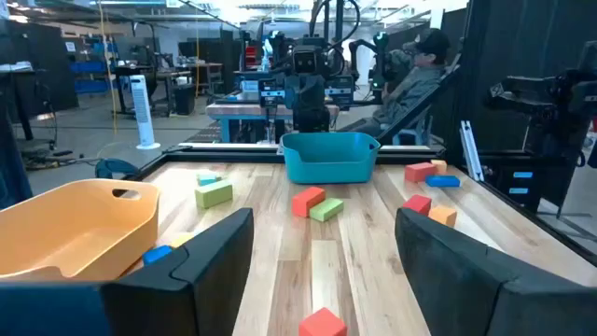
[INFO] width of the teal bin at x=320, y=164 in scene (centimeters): 18.4
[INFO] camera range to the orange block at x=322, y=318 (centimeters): 26.8
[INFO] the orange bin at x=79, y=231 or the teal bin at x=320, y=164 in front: orange bin
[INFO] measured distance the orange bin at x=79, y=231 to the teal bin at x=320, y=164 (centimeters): 40.7
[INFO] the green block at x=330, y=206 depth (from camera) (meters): 0.505
